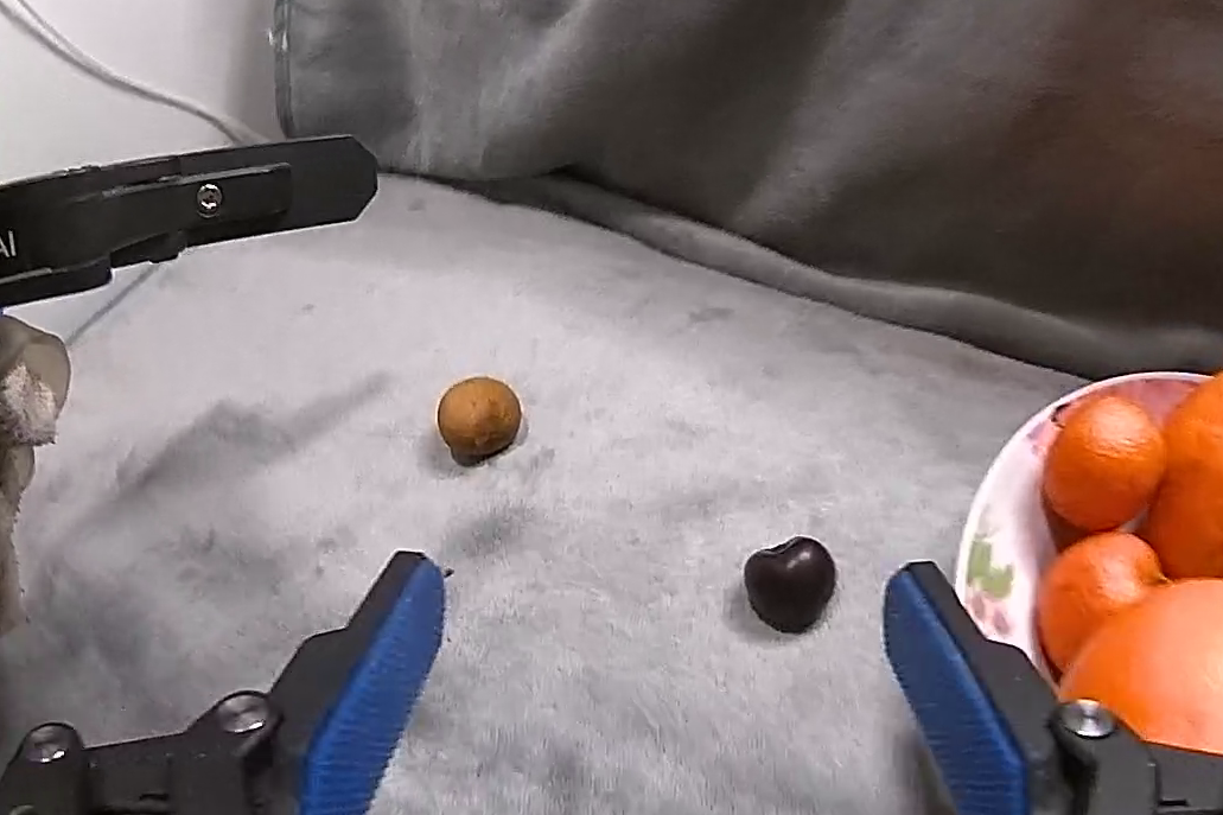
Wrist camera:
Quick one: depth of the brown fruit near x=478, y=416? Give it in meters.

0.24 meters.

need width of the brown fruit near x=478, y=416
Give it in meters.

0.03 meters.

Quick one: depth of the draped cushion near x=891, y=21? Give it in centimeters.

22 centimeters.

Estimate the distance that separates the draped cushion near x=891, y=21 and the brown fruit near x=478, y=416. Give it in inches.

8 inches.

